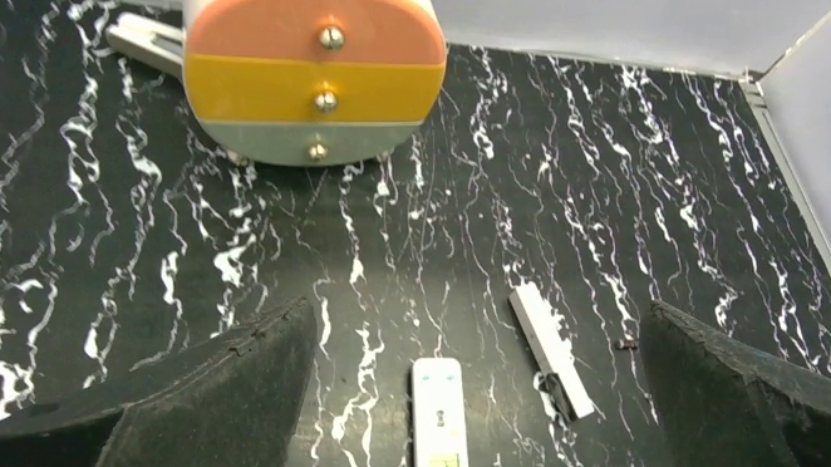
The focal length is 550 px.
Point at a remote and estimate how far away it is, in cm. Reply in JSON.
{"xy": [441, 450], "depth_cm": 50.5}
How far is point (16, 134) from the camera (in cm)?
52.7
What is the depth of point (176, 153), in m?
0.573
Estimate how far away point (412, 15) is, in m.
0.455
